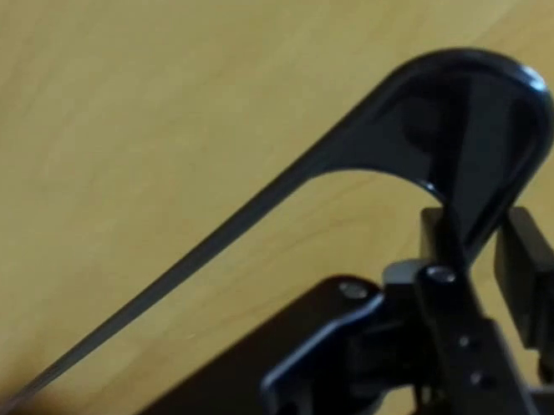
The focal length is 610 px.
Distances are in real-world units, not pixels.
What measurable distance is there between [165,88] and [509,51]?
6.10 inches

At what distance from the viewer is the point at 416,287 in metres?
0.124

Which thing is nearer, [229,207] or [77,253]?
[229,207]

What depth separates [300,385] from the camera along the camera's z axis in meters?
0.101

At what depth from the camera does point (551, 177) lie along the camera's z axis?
11.56 inches

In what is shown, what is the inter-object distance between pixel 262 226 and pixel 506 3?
16.0 centimetres

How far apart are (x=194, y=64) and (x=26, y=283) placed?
6.41 inches

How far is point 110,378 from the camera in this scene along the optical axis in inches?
15.51

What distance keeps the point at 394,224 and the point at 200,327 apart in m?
0.131

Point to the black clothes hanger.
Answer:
(423, 126)

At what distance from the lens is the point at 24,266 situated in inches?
13.71

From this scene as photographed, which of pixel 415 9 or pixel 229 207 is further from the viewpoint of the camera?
pixel 229 207

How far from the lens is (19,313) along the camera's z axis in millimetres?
367

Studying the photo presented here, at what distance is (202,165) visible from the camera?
0.305 metres

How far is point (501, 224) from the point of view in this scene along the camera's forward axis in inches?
5.99

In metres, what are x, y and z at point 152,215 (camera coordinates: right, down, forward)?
(-0.062, 0.004, 0.324)

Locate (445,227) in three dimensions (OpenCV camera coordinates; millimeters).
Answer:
(42, 5, 150)

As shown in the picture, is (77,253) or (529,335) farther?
(77,253)
